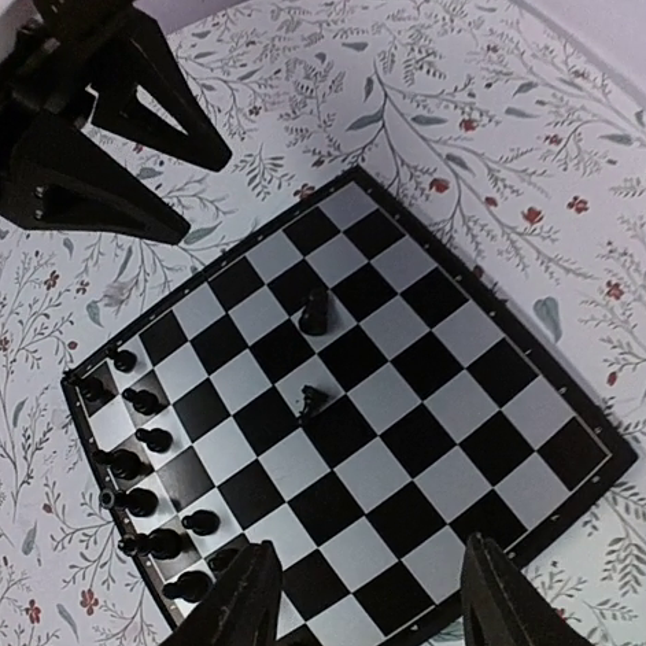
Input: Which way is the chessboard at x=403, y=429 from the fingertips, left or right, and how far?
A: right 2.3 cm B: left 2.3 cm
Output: A
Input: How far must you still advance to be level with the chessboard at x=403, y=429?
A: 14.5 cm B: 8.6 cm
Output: A
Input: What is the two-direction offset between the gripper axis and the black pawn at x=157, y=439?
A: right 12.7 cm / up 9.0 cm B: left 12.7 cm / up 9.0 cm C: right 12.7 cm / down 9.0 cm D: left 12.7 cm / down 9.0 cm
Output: D
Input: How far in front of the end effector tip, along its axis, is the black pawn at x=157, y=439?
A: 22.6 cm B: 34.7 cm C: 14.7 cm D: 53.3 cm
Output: C
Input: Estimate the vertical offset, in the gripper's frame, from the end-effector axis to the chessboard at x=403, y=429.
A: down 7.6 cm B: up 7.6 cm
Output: A
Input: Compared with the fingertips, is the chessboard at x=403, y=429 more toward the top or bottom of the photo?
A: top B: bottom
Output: A
